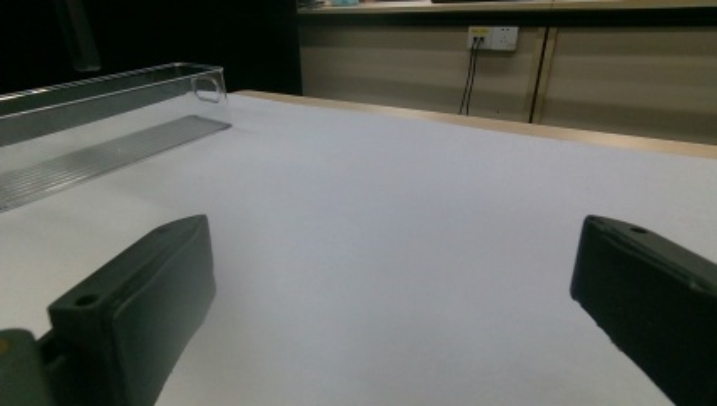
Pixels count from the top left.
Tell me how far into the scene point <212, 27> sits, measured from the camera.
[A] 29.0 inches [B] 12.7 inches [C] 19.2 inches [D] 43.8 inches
[D] 43.8 inches
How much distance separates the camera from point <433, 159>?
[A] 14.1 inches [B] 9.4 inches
[A] 14.1 inches
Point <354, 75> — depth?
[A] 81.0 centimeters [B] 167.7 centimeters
[B] 167.7 centimeters
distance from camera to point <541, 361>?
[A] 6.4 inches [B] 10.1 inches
[A] 6.4 inches
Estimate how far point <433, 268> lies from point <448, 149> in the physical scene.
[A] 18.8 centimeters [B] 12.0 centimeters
[A] 18.8 centimeters
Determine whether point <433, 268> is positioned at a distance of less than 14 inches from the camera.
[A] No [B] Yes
[B] Yes
